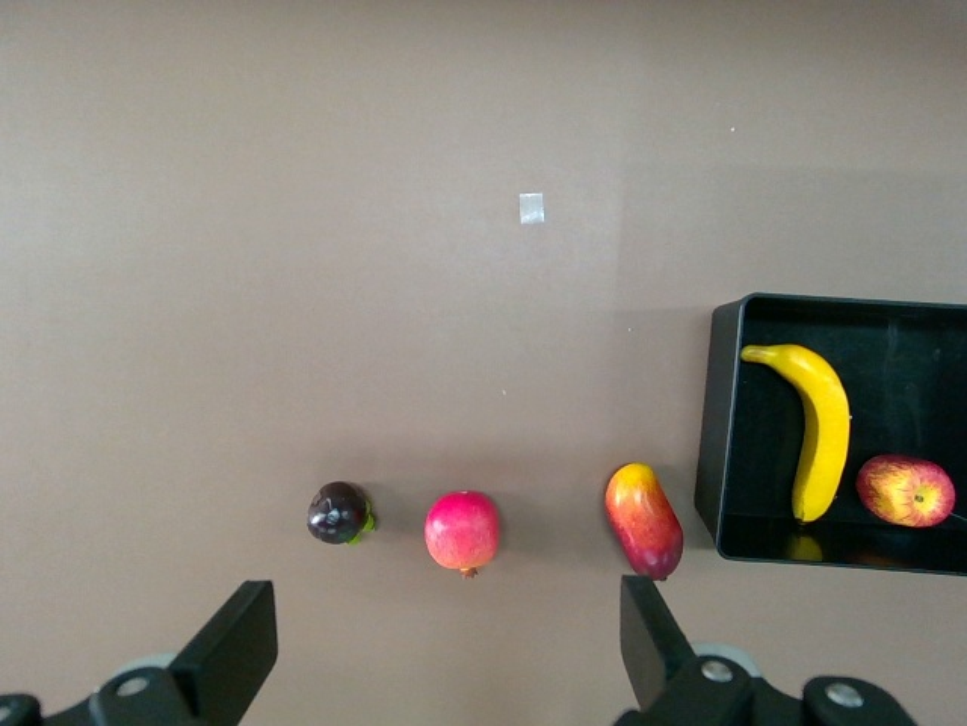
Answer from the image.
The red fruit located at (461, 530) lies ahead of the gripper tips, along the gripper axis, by 15 in.
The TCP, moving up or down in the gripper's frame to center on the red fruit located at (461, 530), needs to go 5 in down.
